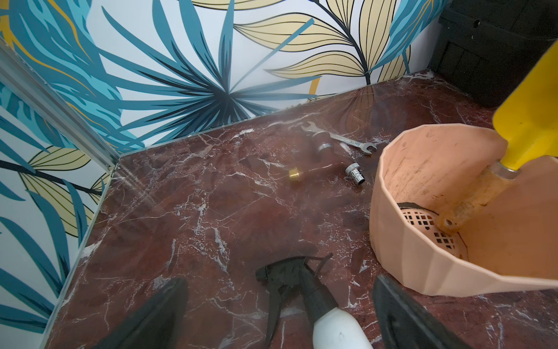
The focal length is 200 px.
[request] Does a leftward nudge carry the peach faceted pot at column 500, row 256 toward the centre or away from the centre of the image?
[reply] toward the centre
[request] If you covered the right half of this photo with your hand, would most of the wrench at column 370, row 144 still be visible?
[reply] no
